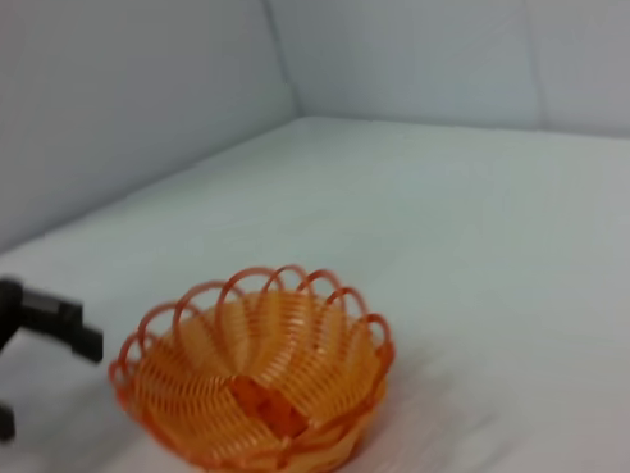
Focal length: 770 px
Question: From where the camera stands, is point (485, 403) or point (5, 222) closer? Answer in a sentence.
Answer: Point (485, 403) is closer.

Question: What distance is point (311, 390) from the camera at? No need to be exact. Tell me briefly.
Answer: Somewhere near 386 mm.

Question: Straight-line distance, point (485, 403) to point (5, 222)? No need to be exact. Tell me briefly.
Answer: Best guess: 639 mm.

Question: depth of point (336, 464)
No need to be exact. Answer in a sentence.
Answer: It's about 336 mm away.

